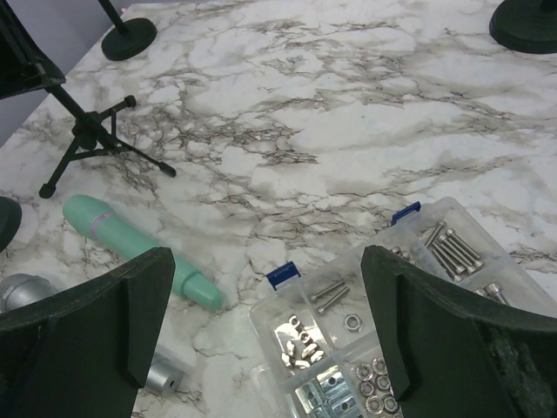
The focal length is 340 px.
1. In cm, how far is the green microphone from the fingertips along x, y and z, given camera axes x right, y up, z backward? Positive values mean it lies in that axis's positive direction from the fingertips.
[-21.2, 1.6, -23.4]
